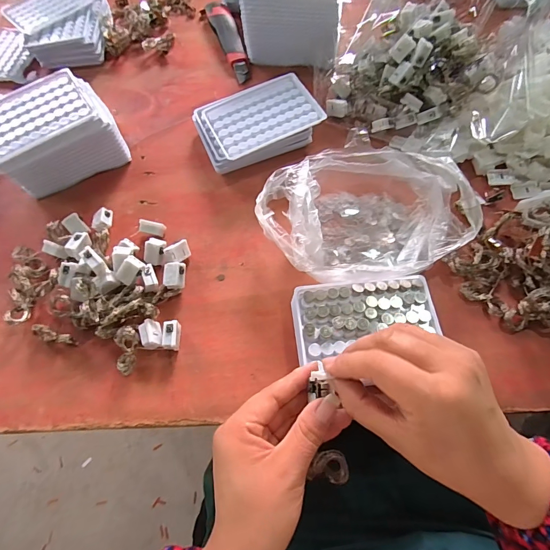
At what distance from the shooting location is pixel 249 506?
22.5 centimetres

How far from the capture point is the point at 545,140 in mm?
416

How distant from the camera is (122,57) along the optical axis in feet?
1.83

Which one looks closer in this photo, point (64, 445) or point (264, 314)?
point (264, 314)

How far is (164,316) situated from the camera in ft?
1.24

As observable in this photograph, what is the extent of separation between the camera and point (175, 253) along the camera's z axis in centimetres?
38.5

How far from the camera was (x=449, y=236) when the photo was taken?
372 mm

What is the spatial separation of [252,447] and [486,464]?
0.463 ft

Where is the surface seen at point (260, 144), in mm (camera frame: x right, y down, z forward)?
(-17, -154, 429)

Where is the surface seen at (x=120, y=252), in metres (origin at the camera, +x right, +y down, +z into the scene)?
(-0.160, -0.023, 0.375)

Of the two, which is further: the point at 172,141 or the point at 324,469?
the point at 172,141

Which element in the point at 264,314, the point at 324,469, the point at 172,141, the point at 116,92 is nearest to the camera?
the point at 324,469

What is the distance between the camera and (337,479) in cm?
26.9

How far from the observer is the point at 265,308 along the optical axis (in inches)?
14.95

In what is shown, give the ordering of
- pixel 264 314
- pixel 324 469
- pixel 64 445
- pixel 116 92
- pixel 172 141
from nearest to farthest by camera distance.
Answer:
1. pixel 324 469
2. pixel 264 314
3. pixel 172 141
4. pixel 116 92
5. pixel 64 445

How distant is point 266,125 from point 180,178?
0.412 feet

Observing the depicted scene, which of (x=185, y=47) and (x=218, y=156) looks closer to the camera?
(x=218, y=156)

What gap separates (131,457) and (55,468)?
6.31 inches

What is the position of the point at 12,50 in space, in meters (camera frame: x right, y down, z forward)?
(-0.405, -0.346, 0.561)

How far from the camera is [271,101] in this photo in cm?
45.4

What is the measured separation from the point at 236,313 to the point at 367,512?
258mm

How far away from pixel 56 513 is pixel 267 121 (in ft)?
2.86

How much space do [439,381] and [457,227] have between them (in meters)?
0.22
